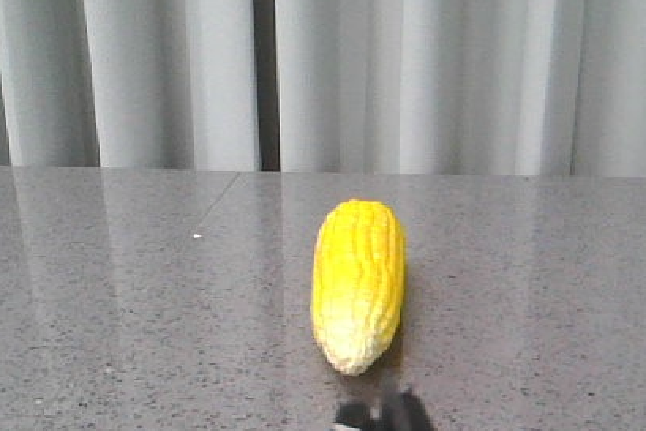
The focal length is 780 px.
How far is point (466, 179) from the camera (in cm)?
73.6
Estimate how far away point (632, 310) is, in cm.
44.1
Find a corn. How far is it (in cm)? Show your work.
Position in the image: (359, 286)
Edge pixels: (314, 285), (404, 290)
Apparent span = sqrt((404 - 314)^2 + (290 - 285)^2) = 90 px
Actual span: about 4.5 cm
Distance = focal length * actual span / apparent span = 780 * 4.5 / 90 = 39.0 cm
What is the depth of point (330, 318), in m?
0.35
